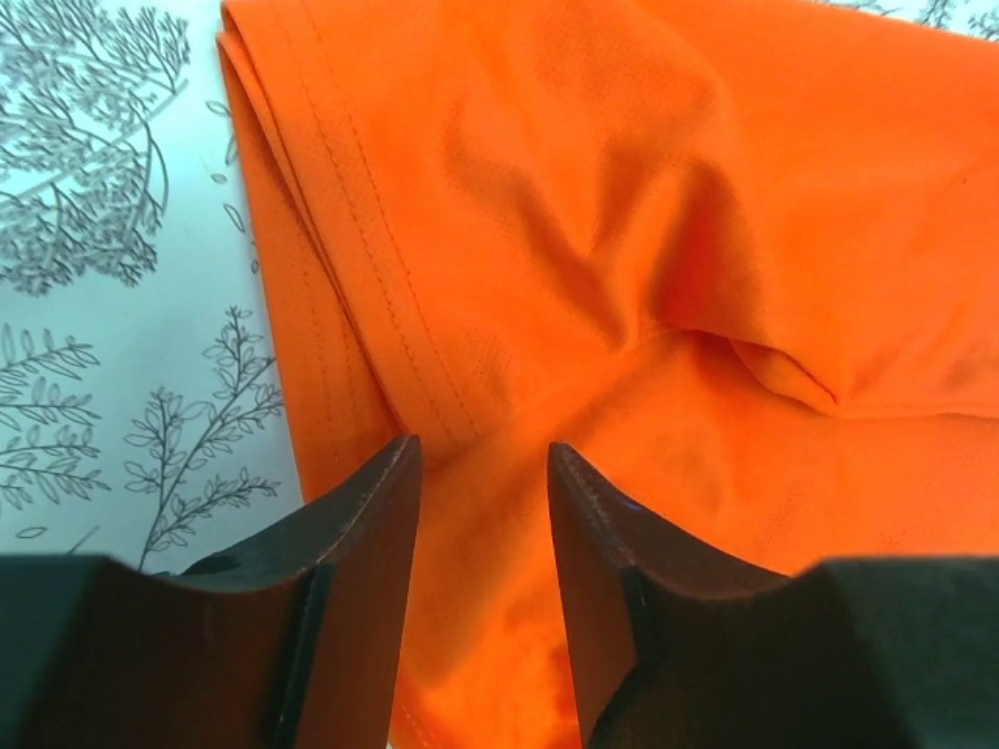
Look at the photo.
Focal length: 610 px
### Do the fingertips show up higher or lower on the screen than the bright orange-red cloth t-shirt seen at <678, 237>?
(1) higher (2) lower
(2) lower

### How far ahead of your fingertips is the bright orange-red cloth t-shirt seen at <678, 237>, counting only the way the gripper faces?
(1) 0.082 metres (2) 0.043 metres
(2) 0.043 metres

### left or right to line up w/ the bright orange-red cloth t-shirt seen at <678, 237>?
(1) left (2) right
(2) right

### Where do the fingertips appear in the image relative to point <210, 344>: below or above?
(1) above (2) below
(2) below

